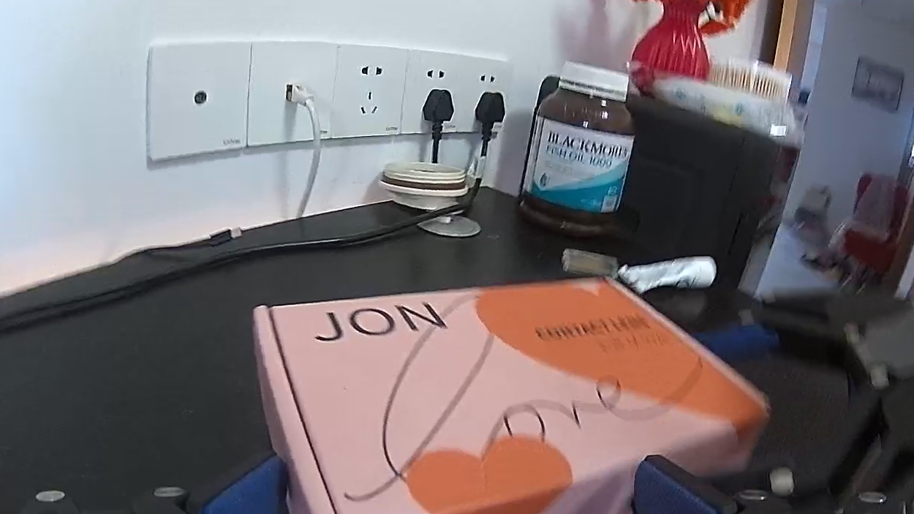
What's the brown supplement jar at (583, 131)'s width (centimeters)? Return JSON.

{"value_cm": 9.4}

I want to know how far the brown supplement jar at (583, 131) is from the camera. Use centimeters. Return JSON.

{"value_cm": 46.4}

please estimate depth for the box at (461, 441)
Use centimeters. Return JSON.

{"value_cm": 15.2}

